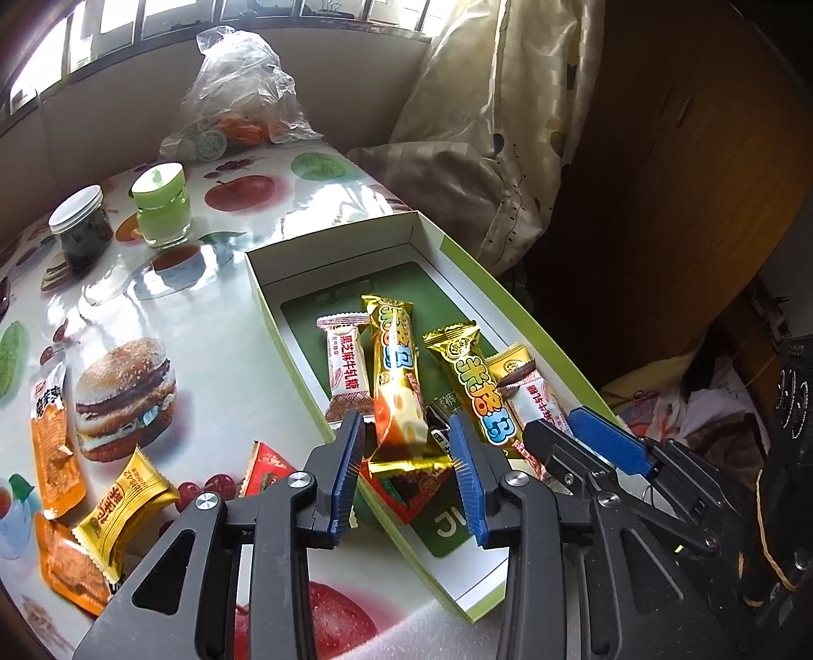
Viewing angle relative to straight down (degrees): 39
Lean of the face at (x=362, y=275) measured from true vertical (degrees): 85
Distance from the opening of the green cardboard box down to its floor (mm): 33
